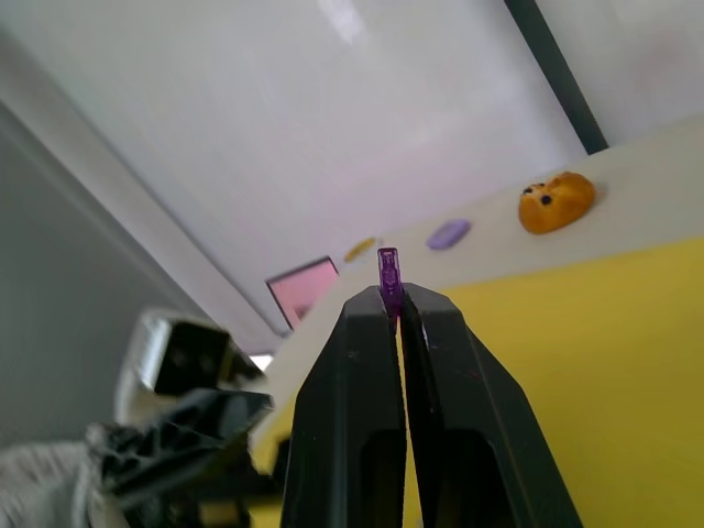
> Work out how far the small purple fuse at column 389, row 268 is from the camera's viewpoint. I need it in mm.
Close to 99 mm.
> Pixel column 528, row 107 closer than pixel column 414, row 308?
no
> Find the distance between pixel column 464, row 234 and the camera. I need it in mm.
Looks like 684 mm.
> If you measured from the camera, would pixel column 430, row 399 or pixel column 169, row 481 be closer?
Pixel column 430, row 399, by the look of it.
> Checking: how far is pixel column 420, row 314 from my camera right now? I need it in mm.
Somewhere near 78 mm.
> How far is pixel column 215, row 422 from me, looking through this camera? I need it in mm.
It's roughly 127 mm from the lens.
